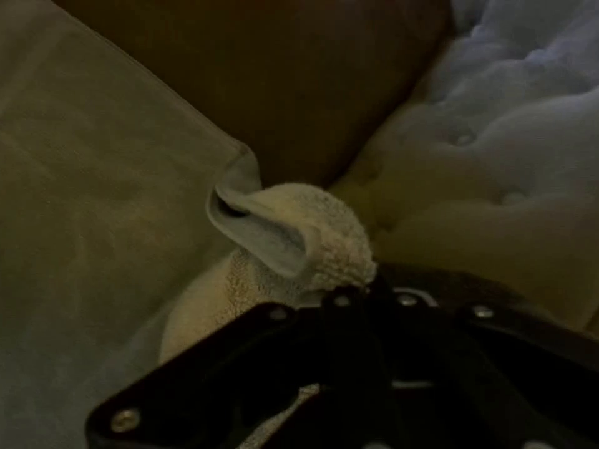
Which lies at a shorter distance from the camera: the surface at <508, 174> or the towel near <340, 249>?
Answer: The towel near <340, 249>
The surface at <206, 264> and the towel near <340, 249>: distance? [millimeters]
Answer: 352 mm
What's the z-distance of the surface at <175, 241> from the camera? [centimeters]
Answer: 49.1 cm
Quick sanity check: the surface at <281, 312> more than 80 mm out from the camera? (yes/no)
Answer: Yes
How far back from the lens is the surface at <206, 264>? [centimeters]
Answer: 48.0 cm
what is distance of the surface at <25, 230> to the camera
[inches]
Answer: 19.1 in
